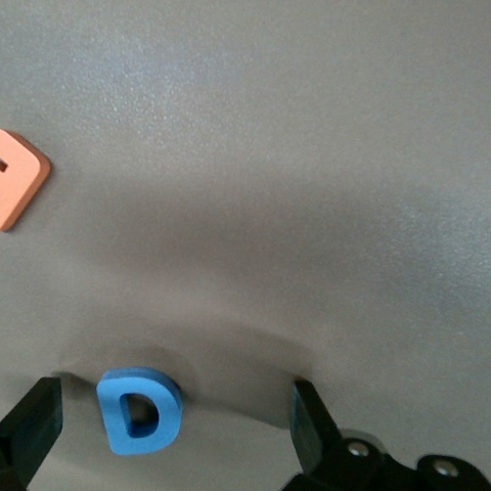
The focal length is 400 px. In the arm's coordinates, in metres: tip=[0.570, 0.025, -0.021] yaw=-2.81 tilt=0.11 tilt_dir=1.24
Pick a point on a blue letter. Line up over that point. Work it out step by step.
Blue letter: pixel (130, 439)
Where the gripper would land: (175, 399)
Error right in the image ≈ -0.014 m
Error up in the image ≈ -0.003 m
Image right, in the arm's axes = (cos(yaw), sin(yaw)) = (cos(-2.81), sin(-2.81)) = (-0.946, -0.326)
Image up, in the arm's axes = (-sin(yaw), cos(yaw)) = (0.326, -0.946)
Move = error right × image right + error up × image up = -0.014 × (-0.946, -0.326) + (-0.003) × (0.326, -0.946) = (0.012, 0.007) m
New position = tip + move = (0.570, 0.025) + (0.012, 0.007) = (0.582, 0.032) m
Length of the move = √(0.012² + 0.007²) = 0.014 m
Lined up before the move (within 0.02 m)? 0.014 < 0.02, so yes
